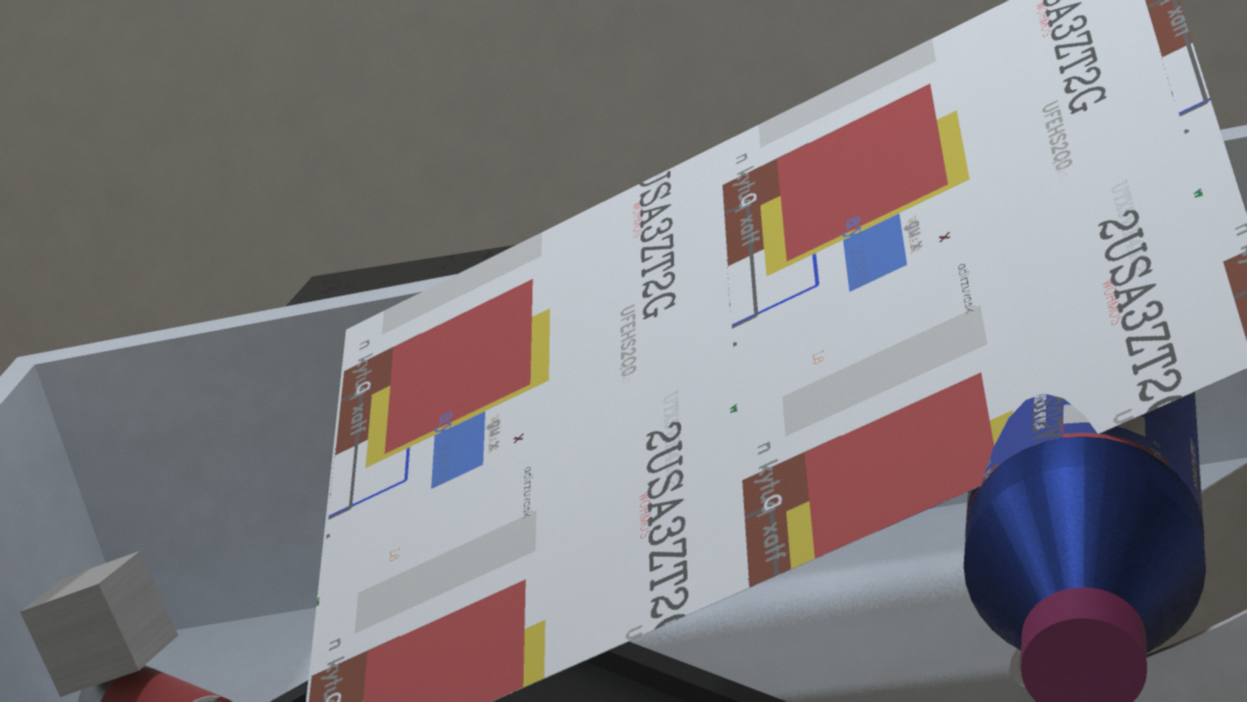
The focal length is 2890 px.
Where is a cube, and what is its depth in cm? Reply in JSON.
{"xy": [99, 624], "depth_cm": 97.3}
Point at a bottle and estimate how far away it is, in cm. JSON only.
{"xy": [1088, 544], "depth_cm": 70.4}
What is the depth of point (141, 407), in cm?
107.4
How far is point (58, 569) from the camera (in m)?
1.06
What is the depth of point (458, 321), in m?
0.93
